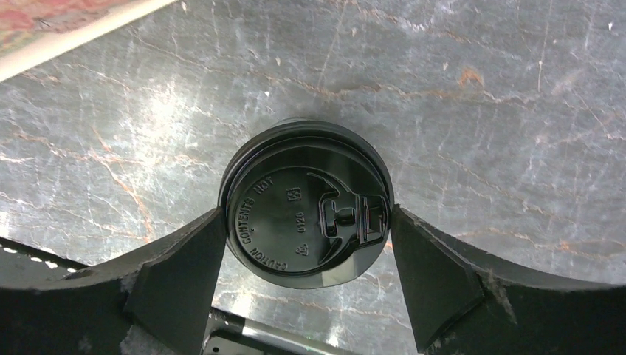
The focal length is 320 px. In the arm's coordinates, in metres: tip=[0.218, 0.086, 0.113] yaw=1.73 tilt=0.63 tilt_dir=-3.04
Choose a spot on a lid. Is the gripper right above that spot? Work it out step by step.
Lid: pixel (307, 194)
Spot straight below the gripper: (307, 212)
Gap right in the image: about 0.000 m
Gap up in the image: about 0.010 m
Image right, in the arm's axes = (cos(yaw), sin(yaw)) = (cos(1.73), sin(1.73)) = (-0.159, 0.987)
Image up, in the arm's axes = (-sin(yaw), cos(yaw)) = (-0.987, -0.159)
Move = gap right * image right + gap up * image up = 0.000 * (-0.159, 0.987) + 0.010 * (-0.987, -0.159) = (-0.010, -0.002) m
Goal = tip + move = (0.218, 0.086) + (-0.010, -0.002) = (0.208, 0.084) m
Length of the move = sqrt((-0.010)^2 + (-0.002)^2) = 0.010 m
Lined up (within 0.02 m)? 0.010 < 0.02, so yes
